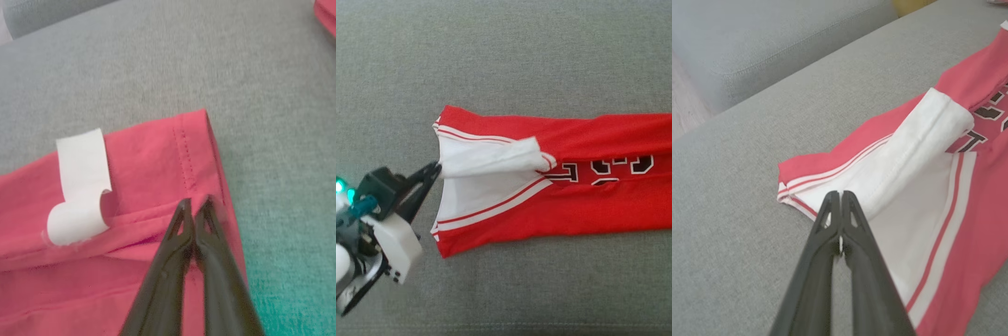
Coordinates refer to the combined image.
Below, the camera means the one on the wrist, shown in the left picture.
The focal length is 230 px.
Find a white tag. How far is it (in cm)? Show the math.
Location: (79, 186)
Edge pixels: (76, 242), (86, 132)
Size in the image = sqrt((86 - 76)^2 + (242 - 132)^2) = 110 px
True size: about 5.7 cm
Depth = focal length * true size / size in the image = 230 * 5.7 / 110 = 11.9 cm
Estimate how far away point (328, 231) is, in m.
0.11
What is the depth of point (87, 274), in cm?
12.0
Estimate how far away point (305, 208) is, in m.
0.11
